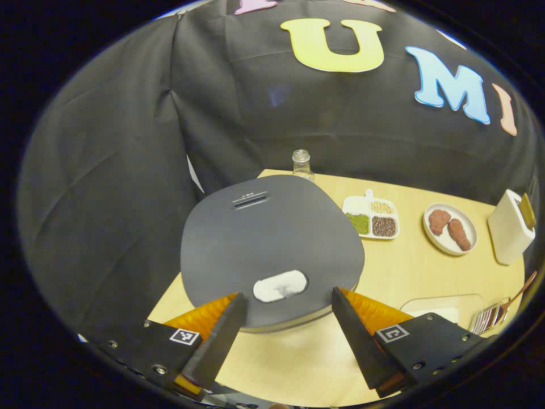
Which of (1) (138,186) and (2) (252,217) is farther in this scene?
(1) (138,186)

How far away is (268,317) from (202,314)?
64 millimetres

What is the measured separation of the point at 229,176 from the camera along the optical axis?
33.11 inches

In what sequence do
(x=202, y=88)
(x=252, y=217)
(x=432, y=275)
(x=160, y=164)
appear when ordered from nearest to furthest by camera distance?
(x=252, y=217) → (x=432, y=275) → (x=202, y=88) → (x=160, y=164)

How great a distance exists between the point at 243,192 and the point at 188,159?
0.665 metres

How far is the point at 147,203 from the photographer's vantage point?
0.630 meters

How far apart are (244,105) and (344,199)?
53.0 centimetres

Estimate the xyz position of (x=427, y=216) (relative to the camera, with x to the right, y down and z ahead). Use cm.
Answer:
(47.0, 3.7, 39.9)

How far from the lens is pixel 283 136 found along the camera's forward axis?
0.629m

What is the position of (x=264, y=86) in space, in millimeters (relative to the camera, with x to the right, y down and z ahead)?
(-38, -473, 508)

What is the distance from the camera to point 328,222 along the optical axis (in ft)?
0.650

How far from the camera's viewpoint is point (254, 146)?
0.698m

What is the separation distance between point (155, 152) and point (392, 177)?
3.146ft

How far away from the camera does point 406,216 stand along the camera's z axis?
44.1cm

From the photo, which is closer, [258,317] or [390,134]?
[258,317]

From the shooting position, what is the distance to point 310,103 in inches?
20.15

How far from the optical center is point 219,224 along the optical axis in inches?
9.09

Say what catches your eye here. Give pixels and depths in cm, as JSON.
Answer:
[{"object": "cooker lid", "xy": [269, 244], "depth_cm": 19.2}]
